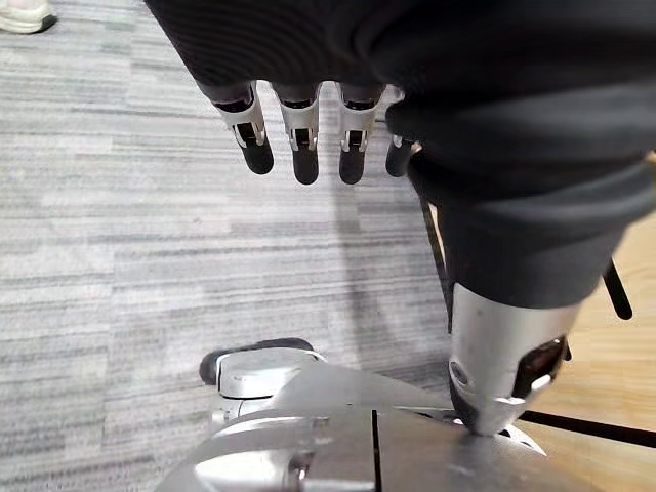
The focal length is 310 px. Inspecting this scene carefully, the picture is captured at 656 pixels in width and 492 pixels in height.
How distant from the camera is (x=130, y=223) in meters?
0.593

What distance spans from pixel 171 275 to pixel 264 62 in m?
0.582

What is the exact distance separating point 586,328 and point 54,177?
2.931 ft

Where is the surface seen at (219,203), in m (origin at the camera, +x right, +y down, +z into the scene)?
(-0.244, -0.109, 0.645)

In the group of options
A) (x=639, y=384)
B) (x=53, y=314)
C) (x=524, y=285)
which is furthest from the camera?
(x=53, y=314)

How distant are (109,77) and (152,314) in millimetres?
546

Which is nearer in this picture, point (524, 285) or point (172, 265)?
point (524, 285)

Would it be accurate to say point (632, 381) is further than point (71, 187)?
No

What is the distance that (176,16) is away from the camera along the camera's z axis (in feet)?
0.233

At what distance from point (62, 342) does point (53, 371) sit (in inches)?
1.76

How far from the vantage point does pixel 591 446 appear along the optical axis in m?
0.368

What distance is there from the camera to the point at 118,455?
0.482 meters

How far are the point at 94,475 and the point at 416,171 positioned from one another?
65.9 centimetres

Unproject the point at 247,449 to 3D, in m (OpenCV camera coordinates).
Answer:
(-0.033, 0.073, 0.116)

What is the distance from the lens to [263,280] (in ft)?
2.011

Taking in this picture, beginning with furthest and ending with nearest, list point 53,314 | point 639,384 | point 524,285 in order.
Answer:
1. point 53,314
2. point 639,384
3. point 524,285

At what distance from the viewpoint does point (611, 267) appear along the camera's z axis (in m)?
0.327

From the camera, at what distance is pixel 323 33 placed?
0.219ft

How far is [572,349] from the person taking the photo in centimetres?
38.1

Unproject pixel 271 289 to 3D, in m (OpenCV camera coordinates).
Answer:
(-0.130, 0.067, 0.610)

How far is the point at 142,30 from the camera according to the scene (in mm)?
747

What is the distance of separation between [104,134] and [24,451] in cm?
57.5
